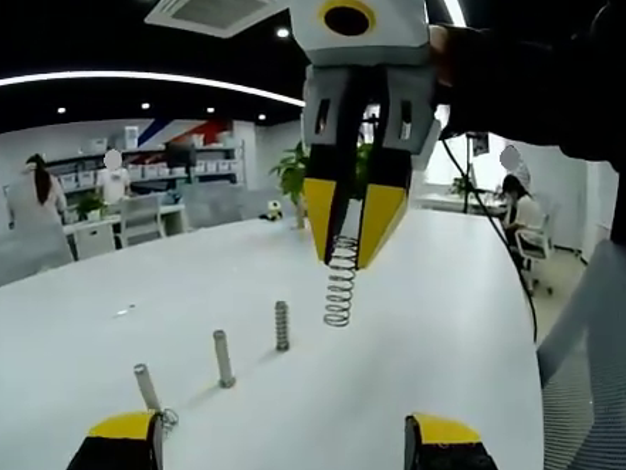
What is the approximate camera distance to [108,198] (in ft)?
11.54

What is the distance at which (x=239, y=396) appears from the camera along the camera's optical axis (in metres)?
0.24

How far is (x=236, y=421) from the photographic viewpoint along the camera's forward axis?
206 mm

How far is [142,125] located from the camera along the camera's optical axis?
5093 millimetres

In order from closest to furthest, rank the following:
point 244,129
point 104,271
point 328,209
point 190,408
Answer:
point 328,209 → point 190,408 → point 104,271 → point 244,129

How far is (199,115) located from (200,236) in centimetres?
592.4

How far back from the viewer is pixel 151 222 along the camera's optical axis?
2.79m

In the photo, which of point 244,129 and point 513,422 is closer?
point 513,422

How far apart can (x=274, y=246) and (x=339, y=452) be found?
27.98 inches

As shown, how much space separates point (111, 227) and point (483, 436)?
9.802 ft

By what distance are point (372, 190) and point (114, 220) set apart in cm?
303.1

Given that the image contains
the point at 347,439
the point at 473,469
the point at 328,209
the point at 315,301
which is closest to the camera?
the point at 473,469

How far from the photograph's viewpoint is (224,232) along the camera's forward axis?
1.16 metres

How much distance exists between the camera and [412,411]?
215 millimetres

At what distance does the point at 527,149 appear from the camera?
12.580 ft

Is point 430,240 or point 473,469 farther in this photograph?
point 430,240

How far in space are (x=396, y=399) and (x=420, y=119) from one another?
0.738 feet

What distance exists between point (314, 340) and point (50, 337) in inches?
16.08

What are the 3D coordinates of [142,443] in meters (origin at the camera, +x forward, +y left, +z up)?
(0.059, 0.048, -0.058)

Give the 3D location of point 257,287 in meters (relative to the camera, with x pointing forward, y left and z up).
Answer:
(0.528, 0.100, -0.094)

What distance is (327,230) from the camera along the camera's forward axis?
16.8 centimetres

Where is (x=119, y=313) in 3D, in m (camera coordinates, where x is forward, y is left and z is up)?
(0.411, 0.320, -0.121)
